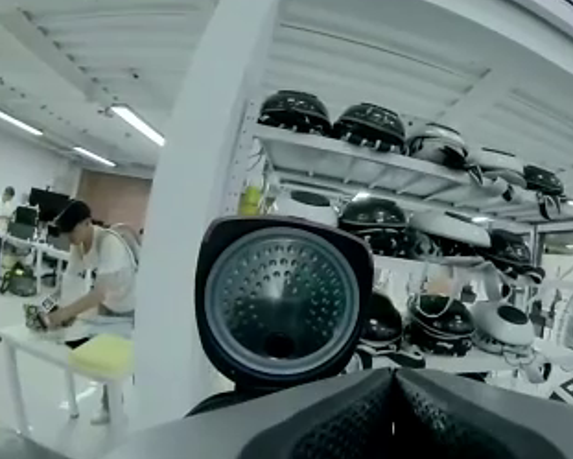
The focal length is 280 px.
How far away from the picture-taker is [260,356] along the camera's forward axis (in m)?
0.441

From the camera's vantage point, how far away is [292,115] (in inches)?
41.84

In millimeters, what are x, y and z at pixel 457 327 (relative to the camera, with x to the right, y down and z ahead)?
(755, 460, 1061)

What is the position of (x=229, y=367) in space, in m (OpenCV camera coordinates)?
(-0.098, 0.212, 0.429)

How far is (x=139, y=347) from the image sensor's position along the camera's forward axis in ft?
3.171

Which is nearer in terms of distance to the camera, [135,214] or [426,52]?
[426,52]

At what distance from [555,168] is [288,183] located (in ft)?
11.316

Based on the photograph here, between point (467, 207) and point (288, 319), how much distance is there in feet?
5.577

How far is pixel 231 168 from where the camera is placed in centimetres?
110.2

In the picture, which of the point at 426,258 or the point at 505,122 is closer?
the point at 426,258

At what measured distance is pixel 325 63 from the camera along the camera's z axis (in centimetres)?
213.8

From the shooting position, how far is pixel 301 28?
5.887 ft

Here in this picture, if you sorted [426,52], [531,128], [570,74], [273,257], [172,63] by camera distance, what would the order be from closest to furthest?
[273,257]
[570,74]
[426,52]
[531,128]
[172,63]

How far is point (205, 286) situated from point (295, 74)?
8.115ft

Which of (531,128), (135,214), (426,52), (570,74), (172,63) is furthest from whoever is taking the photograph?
(135,214)

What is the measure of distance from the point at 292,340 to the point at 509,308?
1.392 m

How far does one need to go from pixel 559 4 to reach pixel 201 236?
221.5 centimetres

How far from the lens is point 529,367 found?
90.9cm

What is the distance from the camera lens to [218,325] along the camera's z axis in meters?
0.437

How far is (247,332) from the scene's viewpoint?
1.448 feet

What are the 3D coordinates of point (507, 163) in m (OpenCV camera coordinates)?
(1.008, -0.335, 1.013)

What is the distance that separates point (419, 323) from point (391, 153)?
2.694 ft

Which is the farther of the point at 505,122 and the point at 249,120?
the point at 505,122
